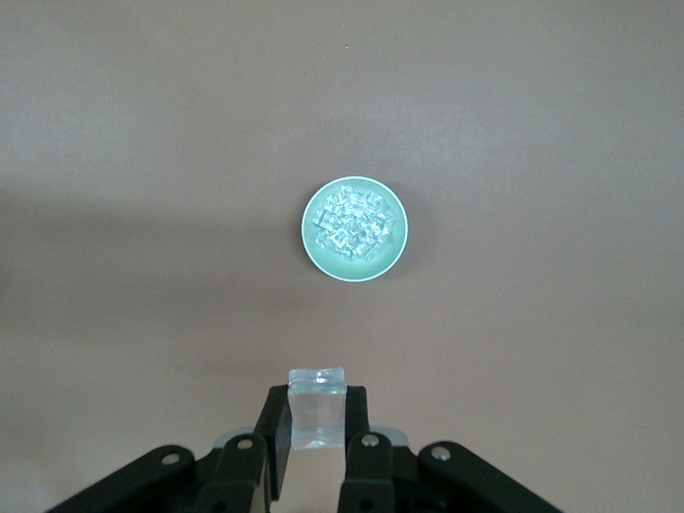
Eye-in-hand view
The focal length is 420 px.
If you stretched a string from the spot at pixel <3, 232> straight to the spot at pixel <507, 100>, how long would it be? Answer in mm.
722 millimetres

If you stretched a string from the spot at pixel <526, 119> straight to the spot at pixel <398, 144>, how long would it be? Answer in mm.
171 millimetres

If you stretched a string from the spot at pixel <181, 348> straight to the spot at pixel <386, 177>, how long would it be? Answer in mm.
392 millimetres

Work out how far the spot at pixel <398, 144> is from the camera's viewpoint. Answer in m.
0.551 metres

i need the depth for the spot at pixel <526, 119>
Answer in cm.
54.1 centimetres

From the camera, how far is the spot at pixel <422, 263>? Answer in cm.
58.3 centimetres

